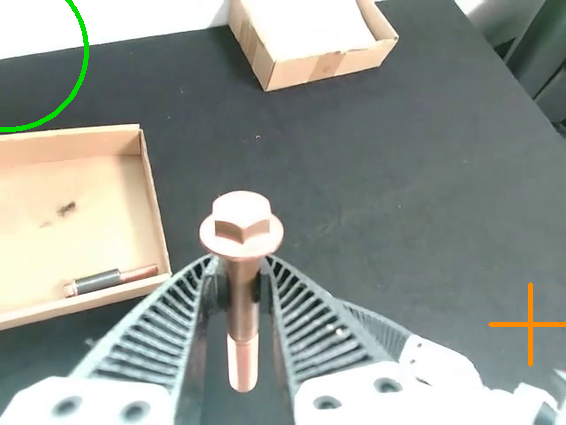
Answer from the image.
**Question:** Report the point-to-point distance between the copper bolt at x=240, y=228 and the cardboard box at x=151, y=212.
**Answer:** roughly 12.1 inches

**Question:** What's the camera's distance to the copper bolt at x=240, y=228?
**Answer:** roughly 4.3 inches

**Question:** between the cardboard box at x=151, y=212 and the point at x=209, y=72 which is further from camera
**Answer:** the point at x=209, y=72

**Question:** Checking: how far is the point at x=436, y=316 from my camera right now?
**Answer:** roughly 16.7 inches

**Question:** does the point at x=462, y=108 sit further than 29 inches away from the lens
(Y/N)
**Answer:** N

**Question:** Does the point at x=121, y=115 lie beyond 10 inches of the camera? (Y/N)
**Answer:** Y

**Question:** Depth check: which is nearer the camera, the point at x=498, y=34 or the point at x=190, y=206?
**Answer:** the point at x=190, y=206

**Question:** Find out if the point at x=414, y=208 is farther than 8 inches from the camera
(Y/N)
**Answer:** Y

